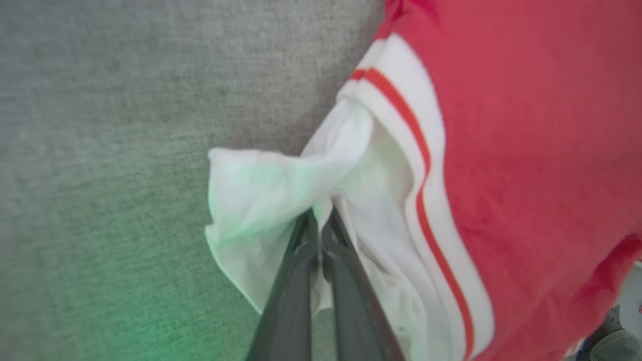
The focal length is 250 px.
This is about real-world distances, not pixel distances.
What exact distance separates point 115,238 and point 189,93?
1.95 inches

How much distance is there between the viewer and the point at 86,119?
66mm

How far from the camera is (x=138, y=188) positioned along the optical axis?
0.240 feet

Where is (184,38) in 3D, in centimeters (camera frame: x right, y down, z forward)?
(-3.9, -3.9, 7.0)

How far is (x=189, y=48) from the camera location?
2.77 inches

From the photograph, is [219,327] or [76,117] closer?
[76,117]

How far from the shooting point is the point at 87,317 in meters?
0.073

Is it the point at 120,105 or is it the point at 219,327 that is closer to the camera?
the point at 120,105

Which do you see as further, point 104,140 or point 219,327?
point 219,327

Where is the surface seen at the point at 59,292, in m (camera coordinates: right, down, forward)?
(-0.077, 0.035, 0.069)

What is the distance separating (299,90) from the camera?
0.257ft

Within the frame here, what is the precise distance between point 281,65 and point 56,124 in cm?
6.5

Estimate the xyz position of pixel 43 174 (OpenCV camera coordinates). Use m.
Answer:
(-0.076, 0.000, 0.064)

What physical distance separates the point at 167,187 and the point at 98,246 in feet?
0.087

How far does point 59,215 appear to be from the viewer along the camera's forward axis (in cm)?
6.7

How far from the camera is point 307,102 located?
80mm

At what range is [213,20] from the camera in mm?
70

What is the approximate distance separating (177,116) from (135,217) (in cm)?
3.4

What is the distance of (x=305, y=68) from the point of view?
0.077m

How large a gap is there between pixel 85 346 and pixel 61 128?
0.069m

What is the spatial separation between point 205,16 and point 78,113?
0.147 feet
